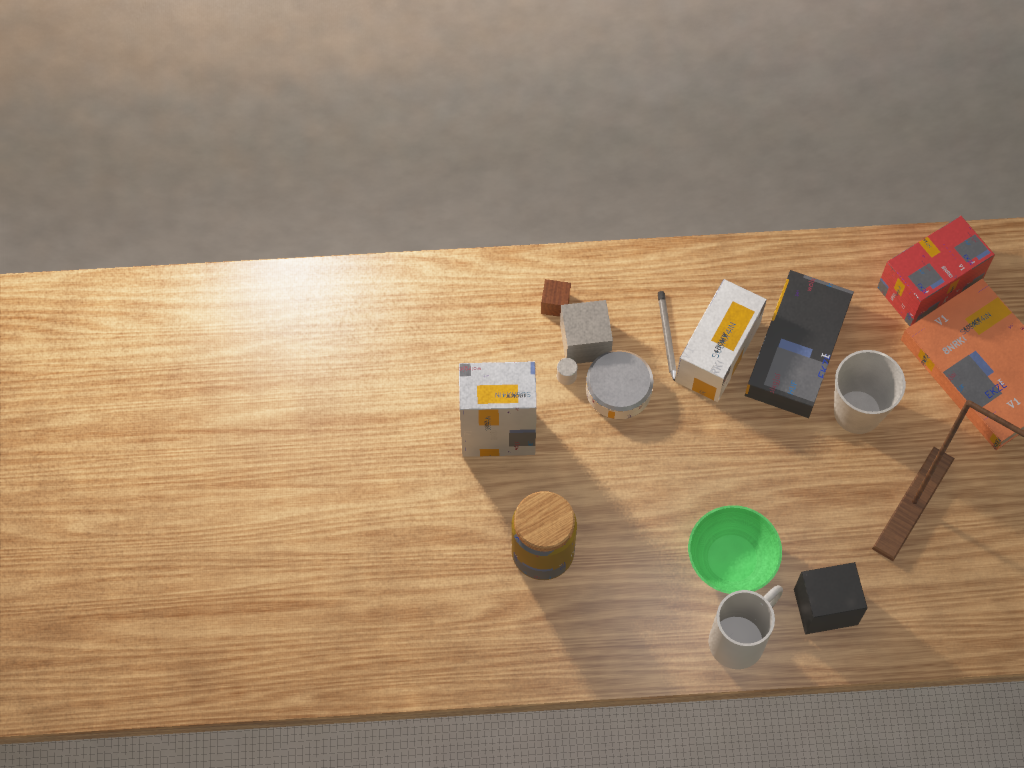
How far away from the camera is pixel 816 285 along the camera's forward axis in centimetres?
249.7

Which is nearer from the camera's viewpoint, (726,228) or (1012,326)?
(1012,326)

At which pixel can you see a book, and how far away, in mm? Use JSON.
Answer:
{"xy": [975, 357], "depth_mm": 2465}

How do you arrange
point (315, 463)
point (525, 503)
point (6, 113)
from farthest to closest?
point (6, 113), point (315, 463), point (525, 503)

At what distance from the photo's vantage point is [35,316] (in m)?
2.520

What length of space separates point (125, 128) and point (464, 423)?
73.0 cm

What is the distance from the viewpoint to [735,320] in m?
2.436

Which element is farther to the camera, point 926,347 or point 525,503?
point 926,347

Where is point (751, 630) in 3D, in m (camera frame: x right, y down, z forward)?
(0.291, 0.299, 2.344)

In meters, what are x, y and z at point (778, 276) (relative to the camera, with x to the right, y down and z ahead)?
(0.352, -0.142, 2.545)

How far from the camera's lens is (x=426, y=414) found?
246.4 cm

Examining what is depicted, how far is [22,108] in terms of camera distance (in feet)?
8.673

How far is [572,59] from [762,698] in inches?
41.79

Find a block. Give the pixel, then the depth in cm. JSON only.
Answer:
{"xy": [555, 297], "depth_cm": 249.4}

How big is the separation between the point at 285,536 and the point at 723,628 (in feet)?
1.809

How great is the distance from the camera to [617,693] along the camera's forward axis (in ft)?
7.600

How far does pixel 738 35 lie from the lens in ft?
8.503

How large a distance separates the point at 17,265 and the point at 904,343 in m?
1.410

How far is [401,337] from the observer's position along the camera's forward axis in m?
2.508
